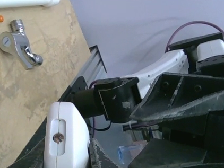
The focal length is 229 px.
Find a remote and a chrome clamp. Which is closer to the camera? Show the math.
Remote: at (66, 144), depth ≈ 10.1 cm
Chrome clamp: at (20, 47), depth ≈ 35.0 cm
Comparison: 10.1 < 35.0
Closer: remote
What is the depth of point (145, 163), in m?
0.202
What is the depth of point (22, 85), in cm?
37.3
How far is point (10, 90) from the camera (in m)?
0.345
